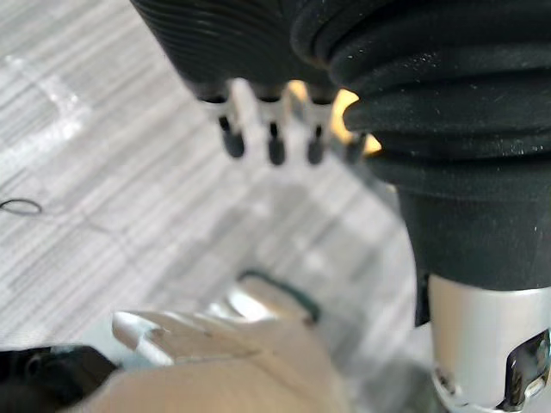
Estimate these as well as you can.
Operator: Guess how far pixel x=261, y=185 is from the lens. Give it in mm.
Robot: 595 mm
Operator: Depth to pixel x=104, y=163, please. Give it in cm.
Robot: 55.5 cm
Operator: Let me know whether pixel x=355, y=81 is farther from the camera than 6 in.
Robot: No
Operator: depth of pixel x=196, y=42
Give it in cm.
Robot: 8.4 cm
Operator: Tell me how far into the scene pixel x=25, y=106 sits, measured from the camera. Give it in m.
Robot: 0.554 m
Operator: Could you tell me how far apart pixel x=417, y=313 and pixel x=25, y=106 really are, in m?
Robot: 0.801 m
